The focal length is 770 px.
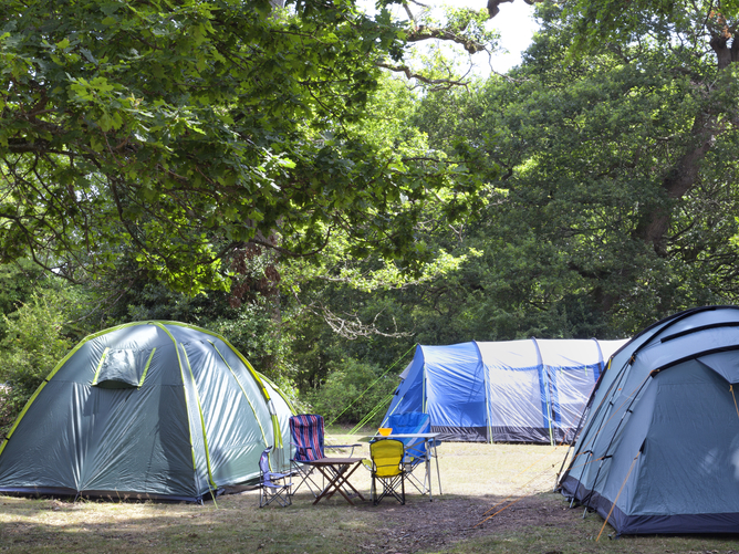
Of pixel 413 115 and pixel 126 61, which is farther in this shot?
pixel 413 115

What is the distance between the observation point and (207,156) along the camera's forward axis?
203 inches

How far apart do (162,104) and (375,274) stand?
13.8 metres

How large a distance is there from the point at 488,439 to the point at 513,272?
24.9ft

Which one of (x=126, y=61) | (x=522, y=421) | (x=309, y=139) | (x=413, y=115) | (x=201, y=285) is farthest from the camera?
(x=413, y=115)

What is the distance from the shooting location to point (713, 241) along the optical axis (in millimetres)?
21410

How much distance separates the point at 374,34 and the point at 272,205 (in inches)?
95.8

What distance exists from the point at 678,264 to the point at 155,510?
55.4ft

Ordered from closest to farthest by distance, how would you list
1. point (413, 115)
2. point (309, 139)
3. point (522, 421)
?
point (309, 139)
point (522, 421)
point (413, 115)

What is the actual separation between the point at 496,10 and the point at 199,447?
17496mm

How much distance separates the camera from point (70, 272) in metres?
11.8

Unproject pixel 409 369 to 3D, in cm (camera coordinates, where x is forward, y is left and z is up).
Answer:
(1624, -87, -198)

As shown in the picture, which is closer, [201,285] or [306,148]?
[306,148]

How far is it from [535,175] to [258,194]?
56.2 feet

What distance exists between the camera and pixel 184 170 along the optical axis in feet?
18.0

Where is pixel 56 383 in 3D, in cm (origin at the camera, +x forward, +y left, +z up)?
(952, 375, -129)

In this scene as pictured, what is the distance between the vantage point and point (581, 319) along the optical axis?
22033 mm

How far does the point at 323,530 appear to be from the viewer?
24.3ft

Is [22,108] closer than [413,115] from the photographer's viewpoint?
Yes

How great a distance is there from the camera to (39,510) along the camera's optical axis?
27.2ft

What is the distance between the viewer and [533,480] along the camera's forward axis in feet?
34.0

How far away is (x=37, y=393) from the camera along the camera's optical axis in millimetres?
9513

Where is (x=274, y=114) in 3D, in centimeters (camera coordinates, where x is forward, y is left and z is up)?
(656, 78, 135)
